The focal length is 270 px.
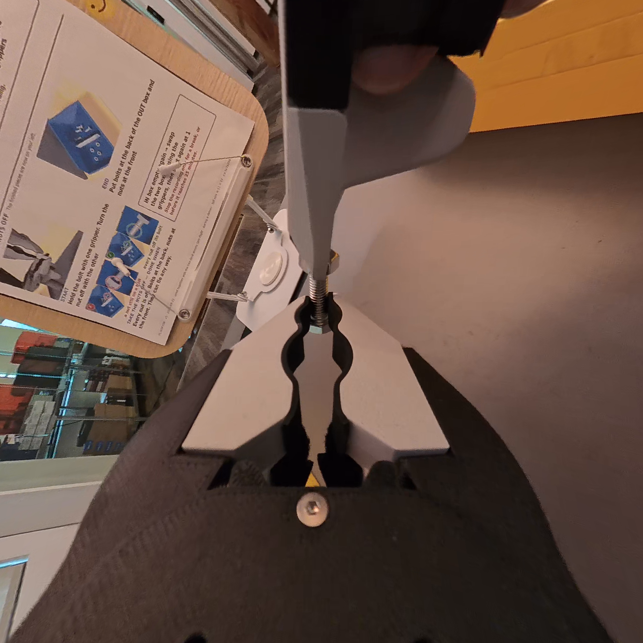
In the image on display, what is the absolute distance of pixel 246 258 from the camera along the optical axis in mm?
2353

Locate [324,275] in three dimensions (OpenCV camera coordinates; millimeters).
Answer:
(1, -20, 117)

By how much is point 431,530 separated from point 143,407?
432.5 cm

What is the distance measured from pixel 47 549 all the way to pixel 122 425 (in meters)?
1.094

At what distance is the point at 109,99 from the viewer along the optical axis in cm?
27.1

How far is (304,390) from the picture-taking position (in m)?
0.344

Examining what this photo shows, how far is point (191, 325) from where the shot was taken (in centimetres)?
34.0

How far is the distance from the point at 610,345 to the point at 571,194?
11.3 cm

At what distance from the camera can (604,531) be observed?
0.147 meters

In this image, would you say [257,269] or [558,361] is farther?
[257,269]

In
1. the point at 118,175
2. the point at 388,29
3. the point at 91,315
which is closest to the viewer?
the point at 388,29

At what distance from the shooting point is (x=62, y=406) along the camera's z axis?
350.9 cm

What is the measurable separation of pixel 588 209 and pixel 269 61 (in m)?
3.189

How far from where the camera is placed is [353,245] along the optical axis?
1.148ft

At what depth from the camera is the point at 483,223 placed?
238 millimetres

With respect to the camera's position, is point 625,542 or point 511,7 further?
point 625,542

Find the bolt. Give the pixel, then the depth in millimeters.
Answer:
(317, 300), 132 millimeters

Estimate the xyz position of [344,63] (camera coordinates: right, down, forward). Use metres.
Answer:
(0.005, -0.058, 0.061)
